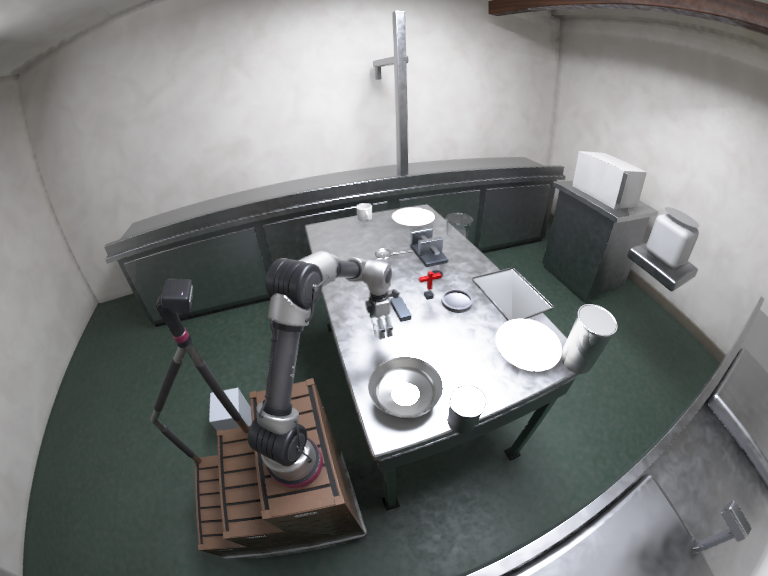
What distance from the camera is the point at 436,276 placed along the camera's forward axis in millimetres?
1280

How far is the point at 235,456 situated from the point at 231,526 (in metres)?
0.31

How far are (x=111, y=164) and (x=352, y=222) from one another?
270.8cm

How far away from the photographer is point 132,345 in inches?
94.16

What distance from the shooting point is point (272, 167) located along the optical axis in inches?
114.69

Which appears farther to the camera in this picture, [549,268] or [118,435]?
[549,268]

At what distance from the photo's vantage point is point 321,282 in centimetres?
72.3

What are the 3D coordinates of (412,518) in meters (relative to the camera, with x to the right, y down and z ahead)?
(0.152, 1.233, 1.378)

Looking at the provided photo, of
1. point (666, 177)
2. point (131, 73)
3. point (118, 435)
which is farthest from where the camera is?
point (666, 177)

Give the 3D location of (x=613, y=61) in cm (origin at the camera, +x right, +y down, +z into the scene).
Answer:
(258.7, -255.3, 223.9)

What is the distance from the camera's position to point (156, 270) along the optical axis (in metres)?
2.28

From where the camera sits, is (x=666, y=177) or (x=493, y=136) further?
(x=493, y=136)

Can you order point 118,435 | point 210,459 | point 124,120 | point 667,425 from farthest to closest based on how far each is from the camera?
1. point 124,120
2. point 118,435
3. point 667,425
4. point 210,459

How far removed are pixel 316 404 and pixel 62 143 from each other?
3709 mm

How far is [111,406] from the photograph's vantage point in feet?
6.00

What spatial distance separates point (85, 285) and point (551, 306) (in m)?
4.71

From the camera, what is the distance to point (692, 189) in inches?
76.23

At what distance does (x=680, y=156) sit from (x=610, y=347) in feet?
6.84

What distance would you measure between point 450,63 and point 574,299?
9.130ft

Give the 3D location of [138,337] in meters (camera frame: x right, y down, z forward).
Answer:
(-2.460, 0.496, 2.481)

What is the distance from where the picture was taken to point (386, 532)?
1.32 meters

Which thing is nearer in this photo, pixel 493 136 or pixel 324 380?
pixel 324 380

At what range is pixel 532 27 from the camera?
8.652ft
